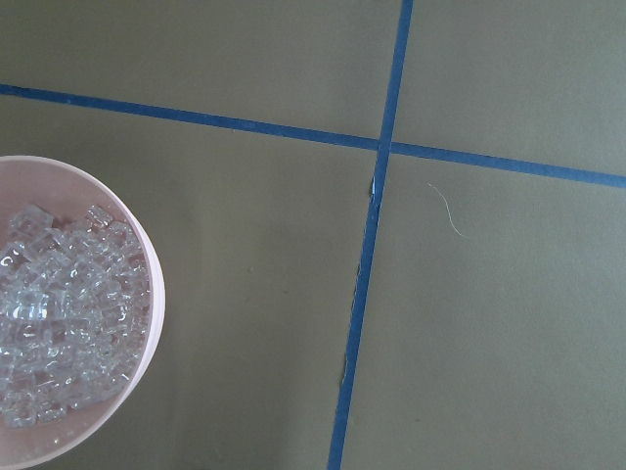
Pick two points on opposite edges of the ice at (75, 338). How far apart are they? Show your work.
Real size ≈ 14.4 cm
Endpoints: (75, 220), (75, 409)
Size in the image = 409 − 220 = 189 px
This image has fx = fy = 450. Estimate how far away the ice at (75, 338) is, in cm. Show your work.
Distance = focal length × real size ÷ size in the image = 450 × 14.4 ÷ 189 = 34.3 cm
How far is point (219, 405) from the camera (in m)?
0.370
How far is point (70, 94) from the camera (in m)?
0.414
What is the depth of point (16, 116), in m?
0.414
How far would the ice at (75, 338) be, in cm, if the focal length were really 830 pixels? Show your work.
Distance = focal length × real size ÷ size in the image = 830 × 14.4 ÷ 189 = 63.2 cm
